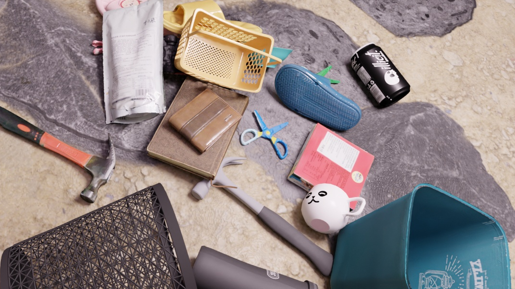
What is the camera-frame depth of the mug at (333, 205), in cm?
84.4
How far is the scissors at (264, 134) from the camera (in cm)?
95.8
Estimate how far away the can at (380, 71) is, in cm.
106.5
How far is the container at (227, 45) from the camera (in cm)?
88.9
